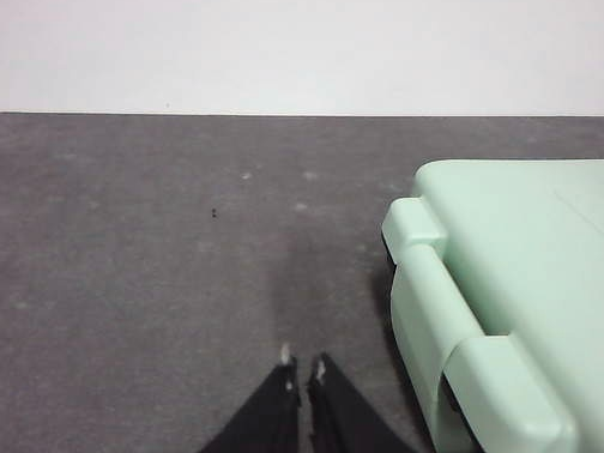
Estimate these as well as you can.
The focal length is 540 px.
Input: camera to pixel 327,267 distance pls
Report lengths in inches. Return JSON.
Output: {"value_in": 15.5}
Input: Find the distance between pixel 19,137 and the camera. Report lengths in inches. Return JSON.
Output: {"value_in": 23.6}
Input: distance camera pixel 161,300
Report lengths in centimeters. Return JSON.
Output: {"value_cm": 35.2}
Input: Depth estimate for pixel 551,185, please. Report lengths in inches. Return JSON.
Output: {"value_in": 12.6}
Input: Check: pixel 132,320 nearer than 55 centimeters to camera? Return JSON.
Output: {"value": true}
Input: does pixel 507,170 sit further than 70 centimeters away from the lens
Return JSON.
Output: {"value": false}
